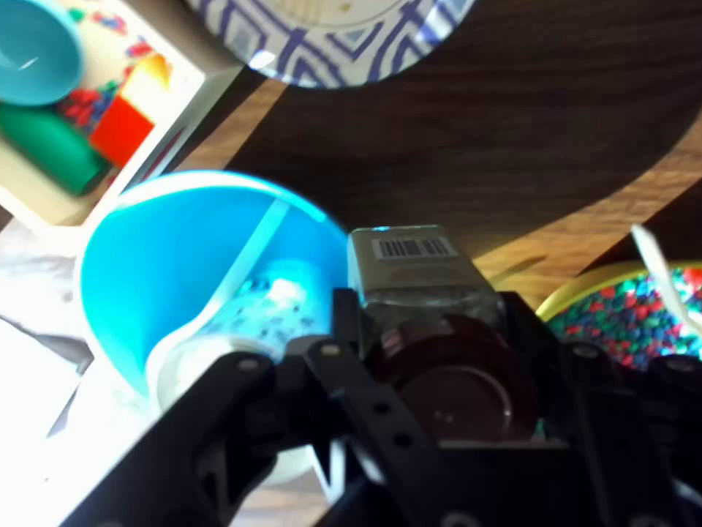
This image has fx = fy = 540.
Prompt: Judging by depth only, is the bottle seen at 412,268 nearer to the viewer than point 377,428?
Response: no

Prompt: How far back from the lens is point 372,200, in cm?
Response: 32.3 cm

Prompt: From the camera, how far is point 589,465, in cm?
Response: 8.5 cm

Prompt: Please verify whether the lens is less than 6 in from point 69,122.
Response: no

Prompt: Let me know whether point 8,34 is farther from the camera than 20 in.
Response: no

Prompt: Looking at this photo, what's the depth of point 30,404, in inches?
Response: 16.9 in

